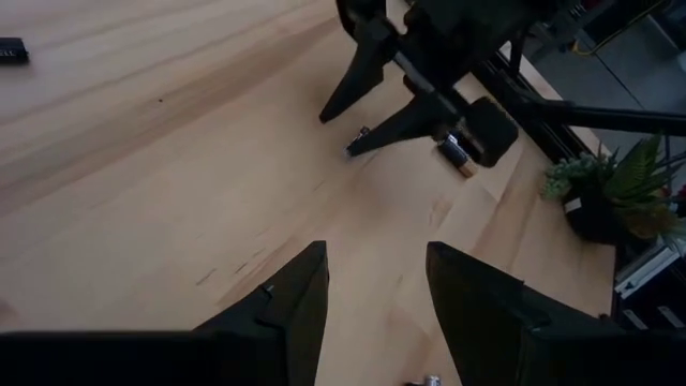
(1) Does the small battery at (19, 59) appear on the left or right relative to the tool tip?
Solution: left
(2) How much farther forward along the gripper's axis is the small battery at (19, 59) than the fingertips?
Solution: 13 cm
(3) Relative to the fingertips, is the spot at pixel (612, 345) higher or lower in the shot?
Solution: lower
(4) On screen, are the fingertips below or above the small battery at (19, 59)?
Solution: below
